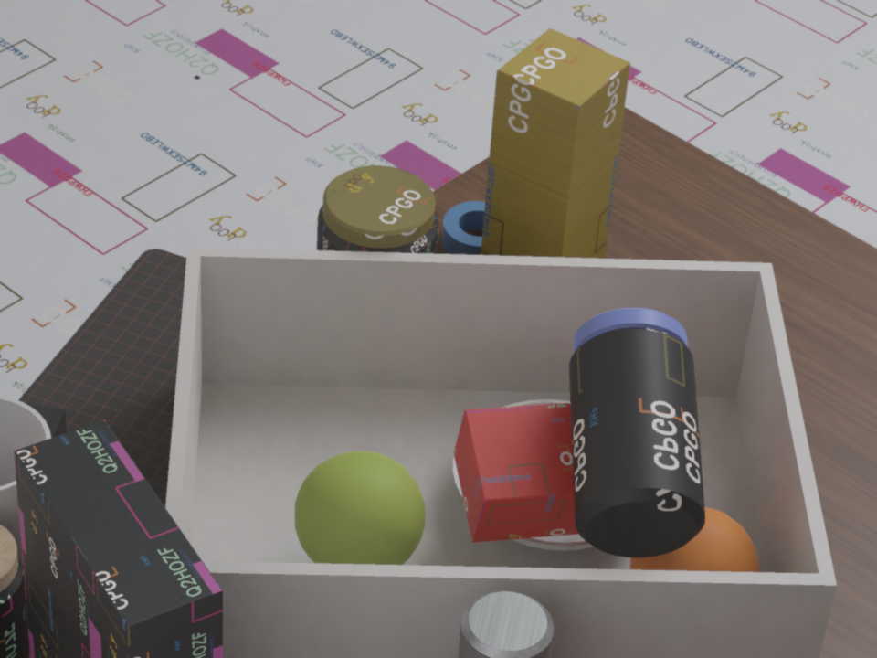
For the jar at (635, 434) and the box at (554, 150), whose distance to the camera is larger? The box
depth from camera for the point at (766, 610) Roughly 1.45m
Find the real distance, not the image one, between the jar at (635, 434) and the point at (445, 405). Roughly 0.28m
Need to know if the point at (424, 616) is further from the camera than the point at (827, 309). No
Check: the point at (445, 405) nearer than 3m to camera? Yes
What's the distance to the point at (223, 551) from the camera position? Roughly 1.59m
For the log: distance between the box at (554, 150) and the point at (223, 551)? Roughly 0.37m
